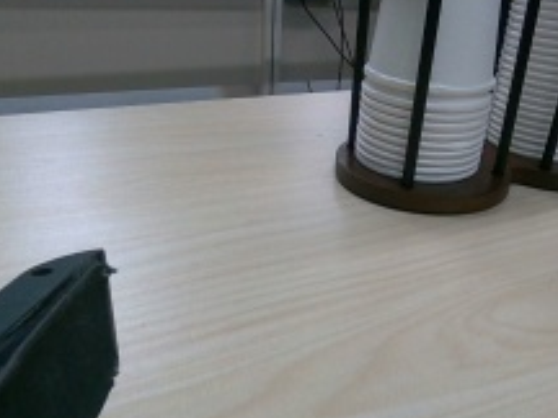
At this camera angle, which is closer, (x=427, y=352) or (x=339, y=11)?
(x=427, y=352)

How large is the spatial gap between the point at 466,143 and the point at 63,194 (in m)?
0.219

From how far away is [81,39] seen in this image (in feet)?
4.823

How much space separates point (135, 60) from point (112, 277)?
1394 millimetres

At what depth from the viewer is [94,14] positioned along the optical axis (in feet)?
4.759

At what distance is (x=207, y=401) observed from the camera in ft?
0.579

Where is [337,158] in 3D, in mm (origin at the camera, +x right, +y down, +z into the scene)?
(36, -30, 340)

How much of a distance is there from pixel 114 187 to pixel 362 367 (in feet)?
0.614

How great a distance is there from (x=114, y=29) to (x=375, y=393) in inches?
57.87

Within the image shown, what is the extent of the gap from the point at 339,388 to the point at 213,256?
3.76 inches

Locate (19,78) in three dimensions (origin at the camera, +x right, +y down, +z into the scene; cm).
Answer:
(-65.3, -32.9, 147.7)

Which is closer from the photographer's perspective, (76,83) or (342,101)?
(342,101)

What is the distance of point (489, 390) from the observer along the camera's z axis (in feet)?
0.601

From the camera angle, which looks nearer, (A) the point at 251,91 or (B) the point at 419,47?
(B) the point at 419,47

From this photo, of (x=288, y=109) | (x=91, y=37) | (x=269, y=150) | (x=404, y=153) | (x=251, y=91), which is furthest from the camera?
(x=251, y=91)

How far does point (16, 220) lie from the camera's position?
279 millimetres

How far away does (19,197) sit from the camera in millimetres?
300

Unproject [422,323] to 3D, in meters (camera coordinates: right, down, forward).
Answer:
(0.057, 0.045, 0.215)

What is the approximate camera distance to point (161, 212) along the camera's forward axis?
29.3 cm

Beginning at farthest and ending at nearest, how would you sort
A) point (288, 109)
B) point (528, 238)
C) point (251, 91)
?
1. point (251, 91)
2. point (288, 109)
3. point (528, 238)

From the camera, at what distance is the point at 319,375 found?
18.8cm

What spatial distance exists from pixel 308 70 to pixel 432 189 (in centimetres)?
158.0

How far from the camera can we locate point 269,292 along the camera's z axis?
23.1 centimetres
